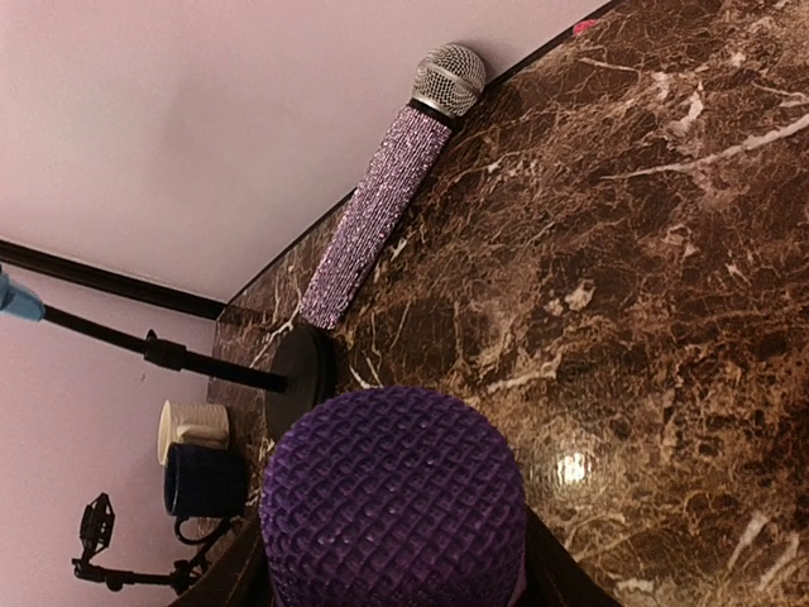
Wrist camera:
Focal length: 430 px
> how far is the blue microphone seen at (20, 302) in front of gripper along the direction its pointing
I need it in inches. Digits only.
5.3
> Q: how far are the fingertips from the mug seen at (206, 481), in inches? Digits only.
16.1
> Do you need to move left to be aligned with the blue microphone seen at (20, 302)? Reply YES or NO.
YES.
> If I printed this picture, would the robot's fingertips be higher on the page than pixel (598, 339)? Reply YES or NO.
NO.
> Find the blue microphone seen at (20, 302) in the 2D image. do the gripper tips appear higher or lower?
Lower.
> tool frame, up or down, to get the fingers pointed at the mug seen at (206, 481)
down
